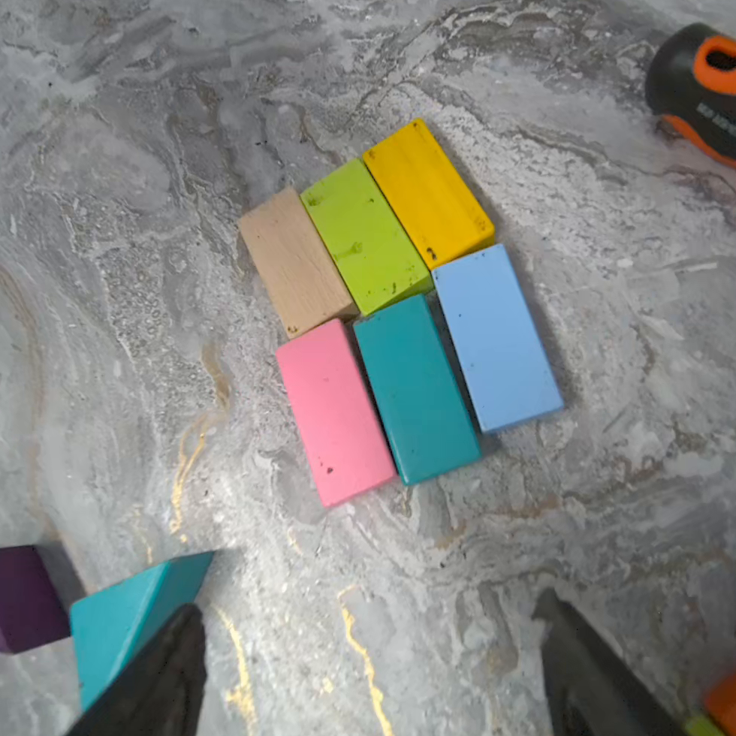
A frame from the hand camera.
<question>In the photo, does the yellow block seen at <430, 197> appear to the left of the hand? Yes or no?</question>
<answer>No.</answer>
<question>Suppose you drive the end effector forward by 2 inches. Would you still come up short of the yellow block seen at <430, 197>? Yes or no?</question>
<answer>Yes.</answer>
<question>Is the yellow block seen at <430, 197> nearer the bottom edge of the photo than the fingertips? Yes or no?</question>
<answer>No.</answer>
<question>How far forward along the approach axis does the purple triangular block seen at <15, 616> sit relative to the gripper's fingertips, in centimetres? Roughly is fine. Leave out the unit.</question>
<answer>5</answer>
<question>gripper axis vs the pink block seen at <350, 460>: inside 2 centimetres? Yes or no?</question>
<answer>Yes.</answer>
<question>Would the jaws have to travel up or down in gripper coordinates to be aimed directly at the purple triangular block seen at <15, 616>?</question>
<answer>down</answer>
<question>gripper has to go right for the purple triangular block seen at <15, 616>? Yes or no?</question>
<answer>No.</answer>
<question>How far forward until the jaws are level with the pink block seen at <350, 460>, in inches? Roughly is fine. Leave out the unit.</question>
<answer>2</answer>
